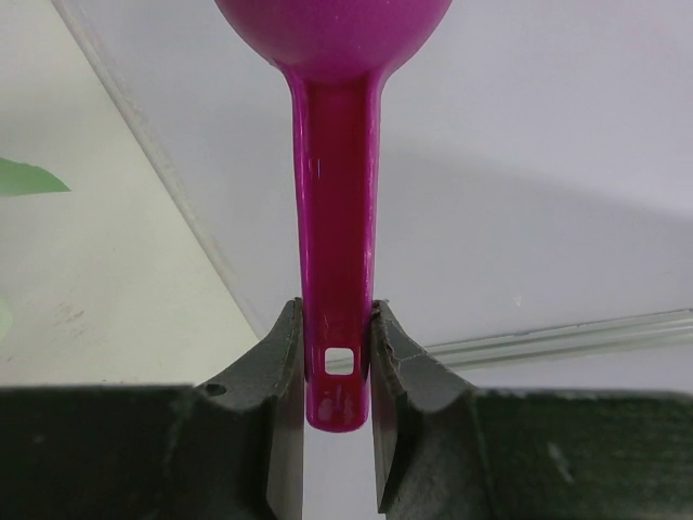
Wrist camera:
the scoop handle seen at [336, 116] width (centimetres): 2.1
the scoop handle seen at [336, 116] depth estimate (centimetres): 10.1
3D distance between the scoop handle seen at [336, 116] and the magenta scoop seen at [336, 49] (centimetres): 1.6
